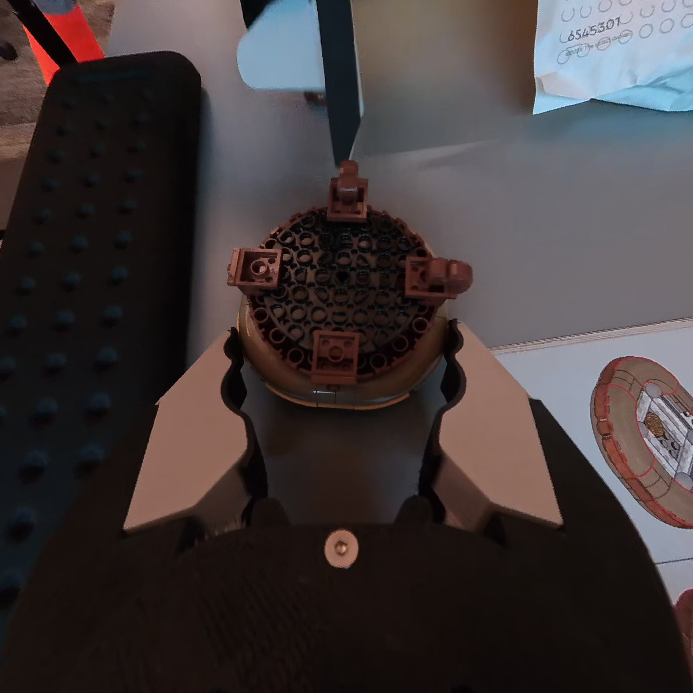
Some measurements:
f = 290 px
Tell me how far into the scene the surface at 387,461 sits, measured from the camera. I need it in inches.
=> 5.4 in
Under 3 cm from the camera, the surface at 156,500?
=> Nope
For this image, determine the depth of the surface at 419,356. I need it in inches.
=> 4.6 in
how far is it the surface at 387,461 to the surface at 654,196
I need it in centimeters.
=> 21.7 cm
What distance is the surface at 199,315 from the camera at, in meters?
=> 0.162 m
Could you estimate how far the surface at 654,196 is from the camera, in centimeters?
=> 17.0 cm
